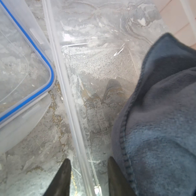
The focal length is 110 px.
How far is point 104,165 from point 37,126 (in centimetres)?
9.7

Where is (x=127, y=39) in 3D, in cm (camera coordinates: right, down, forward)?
(5.2, -9.9, 20.6)

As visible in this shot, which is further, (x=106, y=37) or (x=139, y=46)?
(x=139, y=46)

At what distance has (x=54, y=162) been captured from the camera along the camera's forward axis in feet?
0.397

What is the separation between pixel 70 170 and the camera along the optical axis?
0.083 metres

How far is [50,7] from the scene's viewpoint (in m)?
0.156

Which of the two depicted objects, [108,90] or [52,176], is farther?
[108,90]

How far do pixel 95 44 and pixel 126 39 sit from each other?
2.57 inches

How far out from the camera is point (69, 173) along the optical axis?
0.264ft

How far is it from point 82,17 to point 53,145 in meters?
0.181

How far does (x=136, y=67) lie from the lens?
0.663 feet

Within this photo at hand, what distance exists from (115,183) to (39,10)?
0.204m

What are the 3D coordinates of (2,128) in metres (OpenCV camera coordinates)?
(-0.101, 0.030, 0.107)

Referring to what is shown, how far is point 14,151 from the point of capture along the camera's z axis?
10.8cm

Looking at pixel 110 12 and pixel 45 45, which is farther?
pixel 110 12

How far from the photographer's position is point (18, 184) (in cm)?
10.4

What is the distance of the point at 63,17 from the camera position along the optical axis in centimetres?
16.1

